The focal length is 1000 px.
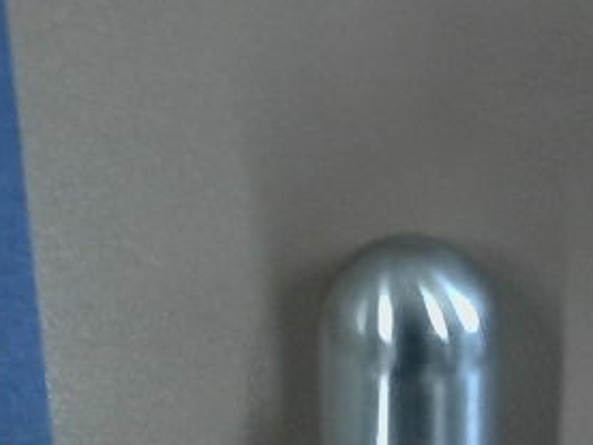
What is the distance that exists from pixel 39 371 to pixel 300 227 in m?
0.05

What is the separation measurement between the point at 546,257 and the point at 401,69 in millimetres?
35

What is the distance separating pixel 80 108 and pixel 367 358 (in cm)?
5.3

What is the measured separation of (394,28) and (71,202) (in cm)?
5.3

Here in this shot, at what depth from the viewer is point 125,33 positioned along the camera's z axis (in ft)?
0.45

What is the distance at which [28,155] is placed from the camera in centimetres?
14.5

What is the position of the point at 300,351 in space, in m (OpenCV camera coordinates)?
(0.001, 0.019, 0.152)

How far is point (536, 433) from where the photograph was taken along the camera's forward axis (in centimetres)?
15.4

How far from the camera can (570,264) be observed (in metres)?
0.14

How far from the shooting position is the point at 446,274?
0.458ft

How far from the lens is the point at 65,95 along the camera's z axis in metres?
0.14

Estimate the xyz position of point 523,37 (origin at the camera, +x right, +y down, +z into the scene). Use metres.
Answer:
(0.031, -0.025, 0.133)

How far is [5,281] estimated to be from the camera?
0.15 metres

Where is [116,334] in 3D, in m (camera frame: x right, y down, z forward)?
(-0.027, 0.017, 0.154)

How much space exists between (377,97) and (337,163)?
11mm

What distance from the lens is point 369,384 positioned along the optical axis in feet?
0.46

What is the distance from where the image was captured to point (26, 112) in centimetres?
14.2

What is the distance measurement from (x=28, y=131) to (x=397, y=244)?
0.179ft
